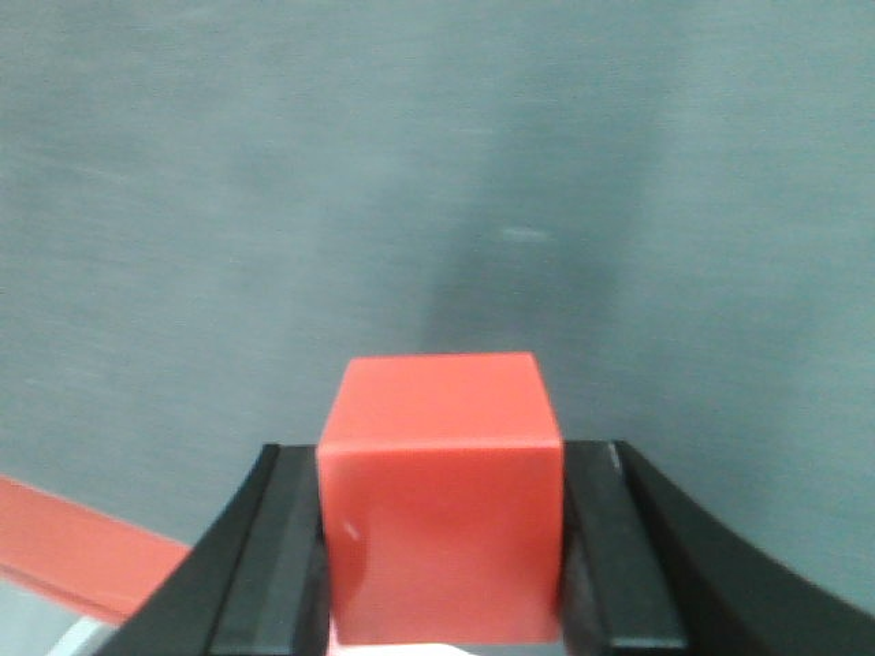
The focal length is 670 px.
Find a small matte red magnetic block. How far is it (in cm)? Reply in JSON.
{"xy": [439, 451], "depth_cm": 9.4}
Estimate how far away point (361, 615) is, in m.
0.104
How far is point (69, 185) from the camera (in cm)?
25.0
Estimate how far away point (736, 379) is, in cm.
22.1
